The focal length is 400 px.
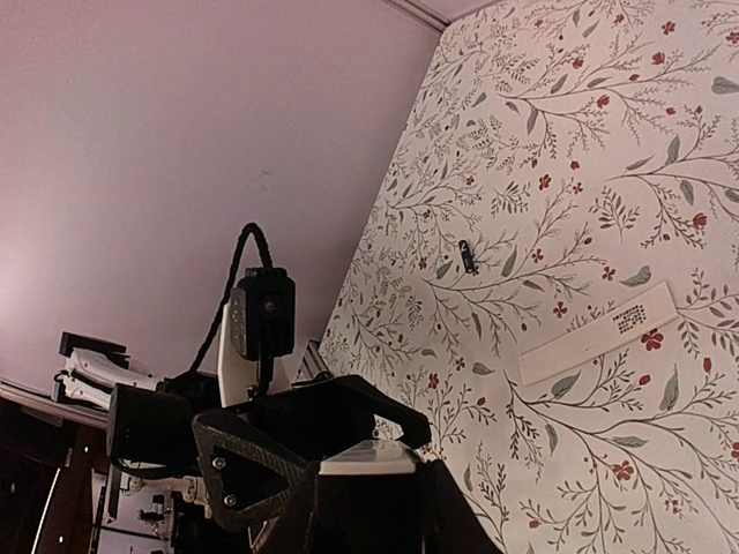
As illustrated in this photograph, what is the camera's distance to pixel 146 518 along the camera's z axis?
2734 mm

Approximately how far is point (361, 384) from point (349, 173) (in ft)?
1.886

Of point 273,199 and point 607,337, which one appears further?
point 273,199

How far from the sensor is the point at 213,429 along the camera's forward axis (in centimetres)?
17.3

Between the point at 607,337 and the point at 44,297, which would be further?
the point at 44,297

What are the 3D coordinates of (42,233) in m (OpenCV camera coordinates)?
(-0.610, -0.077, 0.551)

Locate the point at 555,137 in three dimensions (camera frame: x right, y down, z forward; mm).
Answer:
(193, -144, 365)

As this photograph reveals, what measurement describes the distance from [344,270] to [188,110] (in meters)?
0.435

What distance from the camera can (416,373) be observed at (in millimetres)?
469

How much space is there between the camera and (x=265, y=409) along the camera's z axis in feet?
0.706

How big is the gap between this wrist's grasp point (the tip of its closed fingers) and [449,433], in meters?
0.325

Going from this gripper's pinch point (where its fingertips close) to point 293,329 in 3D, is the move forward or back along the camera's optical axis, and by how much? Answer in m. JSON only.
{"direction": "forward", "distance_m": 0.148}

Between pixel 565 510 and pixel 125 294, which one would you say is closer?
pixel 565 510

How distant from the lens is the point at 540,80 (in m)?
0.401

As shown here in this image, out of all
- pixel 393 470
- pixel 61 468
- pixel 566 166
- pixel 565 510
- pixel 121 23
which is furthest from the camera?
pixel 61 468

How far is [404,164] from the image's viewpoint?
2.160 feet

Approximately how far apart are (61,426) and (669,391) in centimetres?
111.7

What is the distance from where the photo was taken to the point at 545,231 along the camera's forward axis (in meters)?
0.351

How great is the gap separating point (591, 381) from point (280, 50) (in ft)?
2.320

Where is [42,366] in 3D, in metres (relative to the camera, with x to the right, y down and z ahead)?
(-0.676, 0.187, 0.599)

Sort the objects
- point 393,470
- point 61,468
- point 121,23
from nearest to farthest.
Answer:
point 393,470, point 121,23, point 61,468

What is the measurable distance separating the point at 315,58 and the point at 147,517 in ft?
12.754

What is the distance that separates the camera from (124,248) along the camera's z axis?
0.624 meters

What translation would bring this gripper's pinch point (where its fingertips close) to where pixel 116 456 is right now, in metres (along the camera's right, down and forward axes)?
(-0.177, 0.072, 0.119)

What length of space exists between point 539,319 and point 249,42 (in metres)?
0.657

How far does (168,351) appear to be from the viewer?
703mm

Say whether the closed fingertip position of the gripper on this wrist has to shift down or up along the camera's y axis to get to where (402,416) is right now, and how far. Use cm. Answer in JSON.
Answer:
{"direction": "down", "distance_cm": 2.3}
